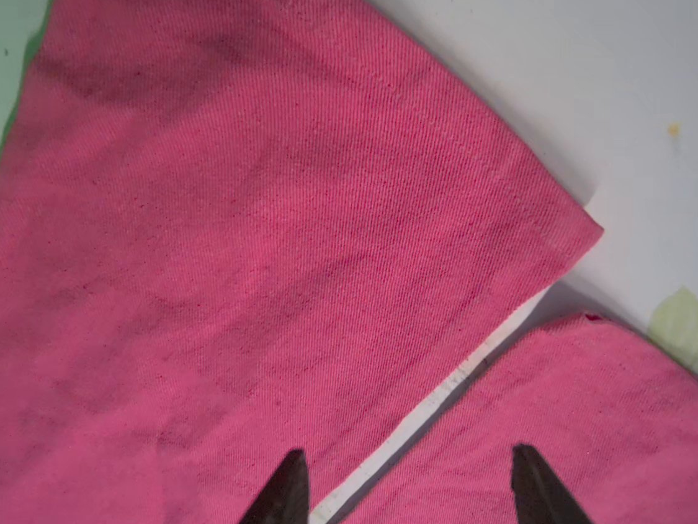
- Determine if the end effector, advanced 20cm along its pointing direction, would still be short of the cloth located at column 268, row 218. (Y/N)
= N
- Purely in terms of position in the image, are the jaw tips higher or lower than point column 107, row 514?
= higher
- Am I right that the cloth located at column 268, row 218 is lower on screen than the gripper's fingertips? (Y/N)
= N
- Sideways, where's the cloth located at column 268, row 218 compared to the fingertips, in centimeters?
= 5.6 left
